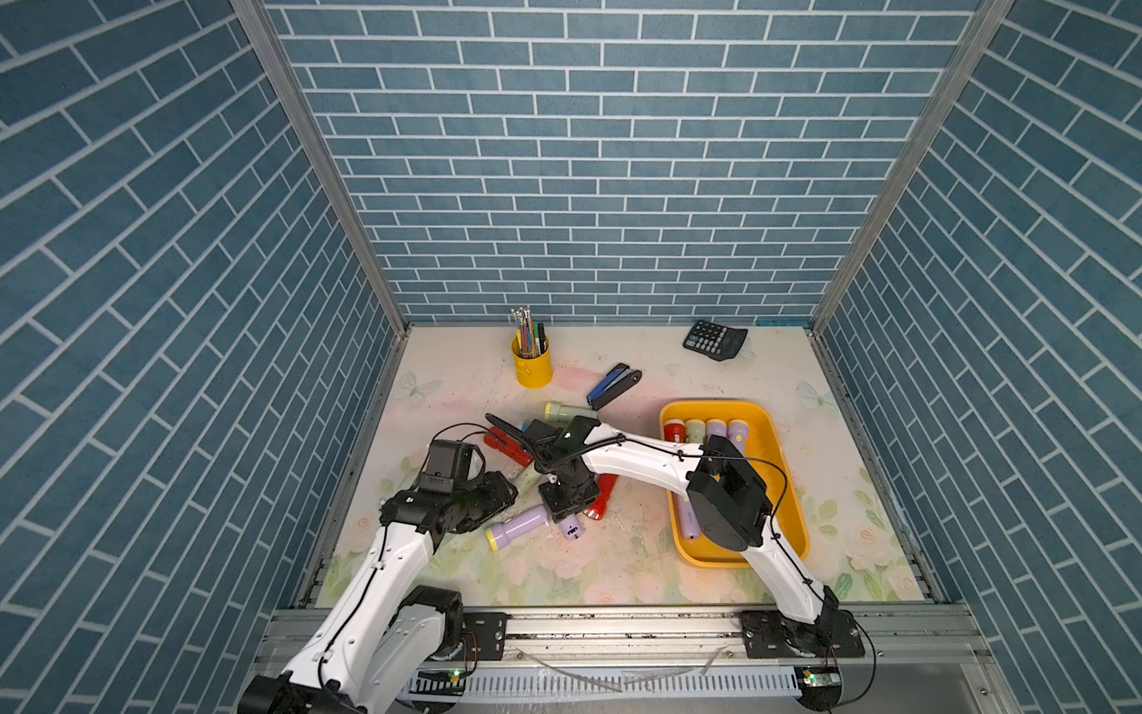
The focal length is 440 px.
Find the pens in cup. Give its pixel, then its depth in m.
(531, 341), 1.054 m
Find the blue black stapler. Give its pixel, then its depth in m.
(622, 376), 1.093 m
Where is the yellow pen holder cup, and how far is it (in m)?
(533, 373), 1.053 m
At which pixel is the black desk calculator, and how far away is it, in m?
(718, 343), 1.175 m
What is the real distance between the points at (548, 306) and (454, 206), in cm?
36.0
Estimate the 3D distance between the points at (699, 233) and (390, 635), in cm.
97.8
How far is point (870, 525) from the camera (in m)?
0.89
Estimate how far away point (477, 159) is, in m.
0.92
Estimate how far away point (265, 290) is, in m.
0.77
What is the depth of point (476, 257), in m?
1.11
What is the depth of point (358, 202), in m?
1.00
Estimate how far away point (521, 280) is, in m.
1.18
